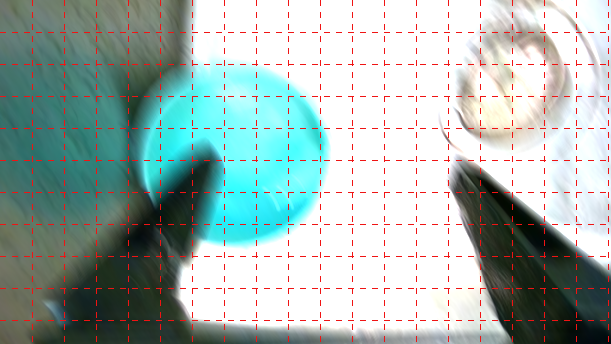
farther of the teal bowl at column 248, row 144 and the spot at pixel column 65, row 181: teal bowl at column 248, row 144
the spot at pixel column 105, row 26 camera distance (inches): 5.6
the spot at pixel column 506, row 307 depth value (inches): 3.2
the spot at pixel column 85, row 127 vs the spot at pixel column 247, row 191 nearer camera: spot at pixel column 85, row 127
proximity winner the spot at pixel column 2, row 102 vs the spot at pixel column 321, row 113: spot at pixel column 2, row 102
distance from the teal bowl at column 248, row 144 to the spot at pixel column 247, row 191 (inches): 1.4
